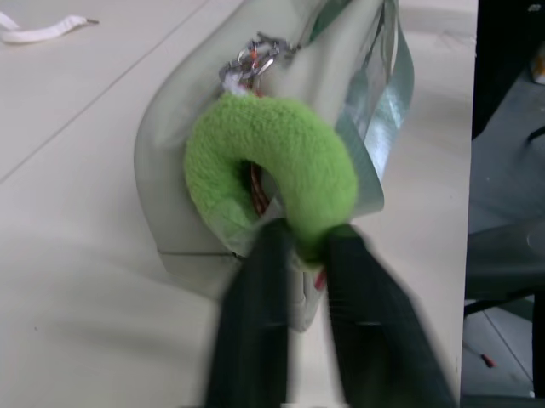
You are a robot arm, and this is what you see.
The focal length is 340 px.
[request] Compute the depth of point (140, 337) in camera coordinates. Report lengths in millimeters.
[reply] 207 mm from the camera.
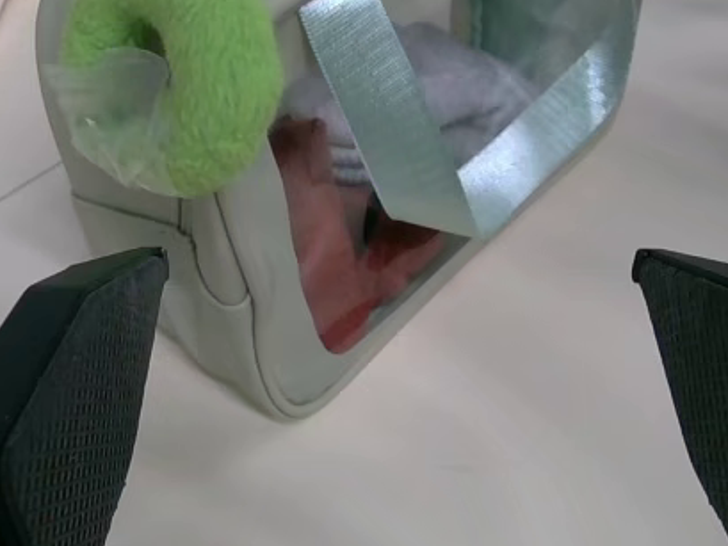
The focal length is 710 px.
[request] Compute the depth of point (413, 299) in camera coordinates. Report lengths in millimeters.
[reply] 271 mm from the camera.
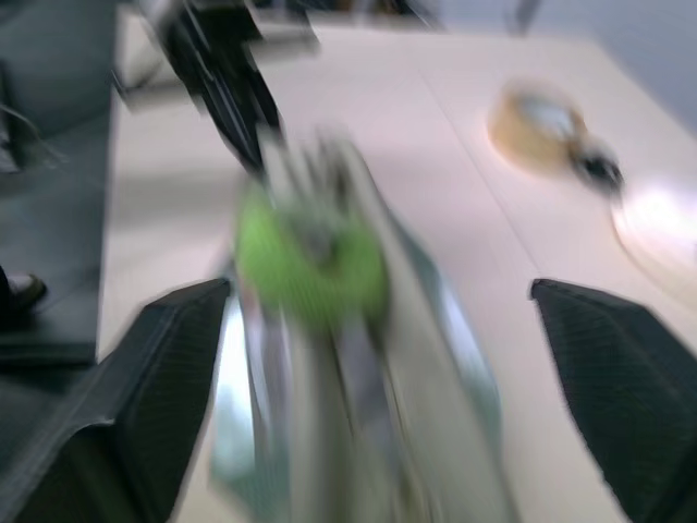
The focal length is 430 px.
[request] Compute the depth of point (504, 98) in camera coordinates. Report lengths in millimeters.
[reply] 589 mm from the camera.
